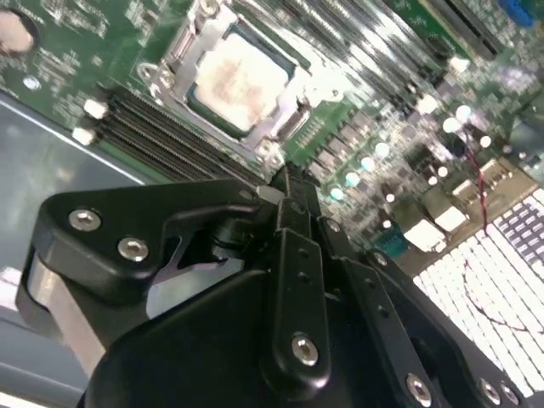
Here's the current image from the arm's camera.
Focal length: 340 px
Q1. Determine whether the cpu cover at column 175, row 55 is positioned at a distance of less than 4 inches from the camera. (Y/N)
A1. N

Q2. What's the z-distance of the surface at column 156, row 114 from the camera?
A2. approx. 204 millimeters

